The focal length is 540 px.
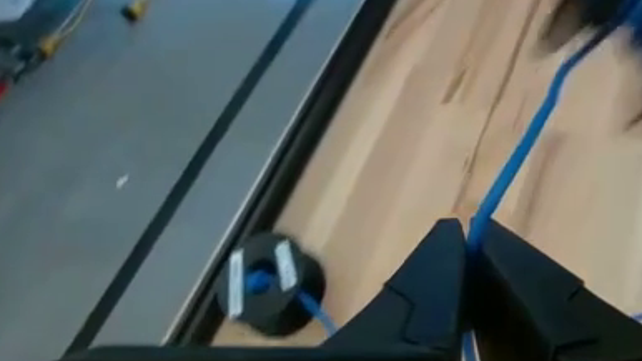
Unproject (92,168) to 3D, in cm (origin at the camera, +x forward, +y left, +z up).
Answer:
(207.9, 80.6, 4.5)

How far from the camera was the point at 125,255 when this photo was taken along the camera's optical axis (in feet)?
5.716

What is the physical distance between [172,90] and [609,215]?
6.579 ft

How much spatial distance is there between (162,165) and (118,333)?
1.889 feet

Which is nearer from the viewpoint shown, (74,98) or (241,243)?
(241,243)

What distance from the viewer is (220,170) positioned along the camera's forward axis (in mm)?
1773

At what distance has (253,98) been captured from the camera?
6.249 feet

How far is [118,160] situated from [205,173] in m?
0.423

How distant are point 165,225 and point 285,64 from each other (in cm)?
67.7

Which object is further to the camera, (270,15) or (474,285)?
(270,15)

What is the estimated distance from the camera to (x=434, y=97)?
439mm

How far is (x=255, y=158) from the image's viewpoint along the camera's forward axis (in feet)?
5.685

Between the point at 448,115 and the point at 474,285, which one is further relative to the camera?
the point at 448,115

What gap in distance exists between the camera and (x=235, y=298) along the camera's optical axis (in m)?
0.381

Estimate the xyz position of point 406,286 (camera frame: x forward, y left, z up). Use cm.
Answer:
(7.5, -1.2, -1.5)

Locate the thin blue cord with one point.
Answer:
(513, 170)

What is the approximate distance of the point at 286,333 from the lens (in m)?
0.383

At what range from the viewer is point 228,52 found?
6.965 ft
